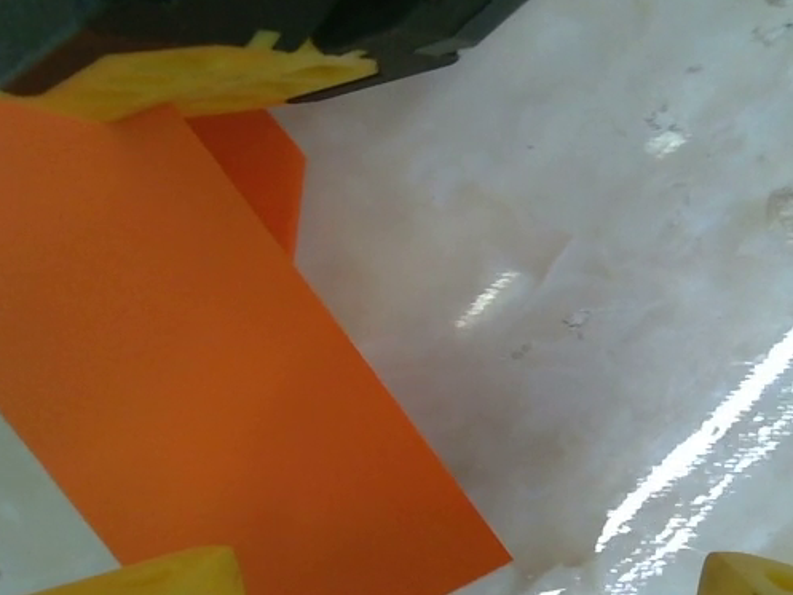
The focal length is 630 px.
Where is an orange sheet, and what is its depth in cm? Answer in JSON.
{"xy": [152, 345], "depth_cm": 11.3}
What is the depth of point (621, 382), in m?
0.16
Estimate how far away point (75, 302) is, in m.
0.11
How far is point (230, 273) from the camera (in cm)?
11.2
